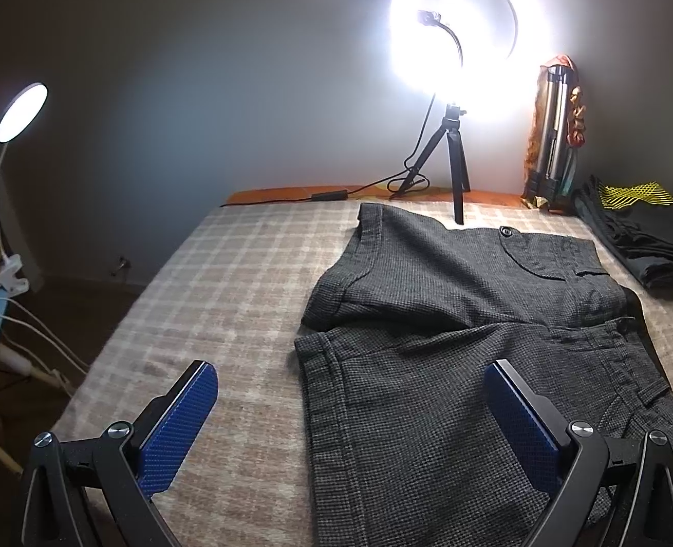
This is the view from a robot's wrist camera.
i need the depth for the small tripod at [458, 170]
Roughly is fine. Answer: Looks like 47 cm.
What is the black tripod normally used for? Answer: Holding a light or camera steady
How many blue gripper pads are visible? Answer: Two
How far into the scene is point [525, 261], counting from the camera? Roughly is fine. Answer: Maybe 37 cm.
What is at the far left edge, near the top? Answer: It is a lit lamp with a round white head.
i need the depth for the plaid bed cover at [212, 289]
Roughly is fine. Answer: Its depth is about 38 cm.
